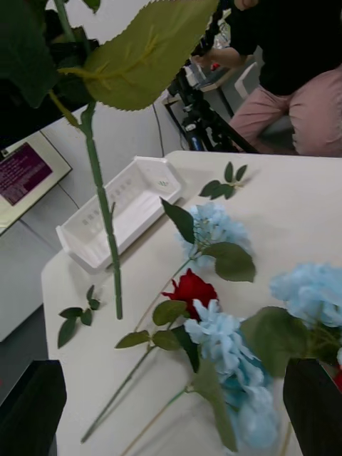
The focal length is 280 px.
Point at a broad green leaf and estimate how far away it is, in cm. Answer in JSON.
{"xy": [273, 336], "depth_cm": 35.1}
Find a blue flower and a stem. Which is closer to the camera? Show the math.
Blue flower: pixel (310, 293), depth ≈ 29.8 cm
Stem: pixel (142, 360), depth ≈ 47.0 cm
Depths: 29.8 < 47.0
Answer: blue flower
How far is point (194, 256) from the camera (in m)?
0.572
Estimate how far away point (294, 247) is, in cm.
45.8
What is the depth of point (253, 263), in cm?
47.8
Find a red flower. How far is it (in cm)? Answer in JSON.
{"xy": [189, 287], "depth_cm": 44.3}
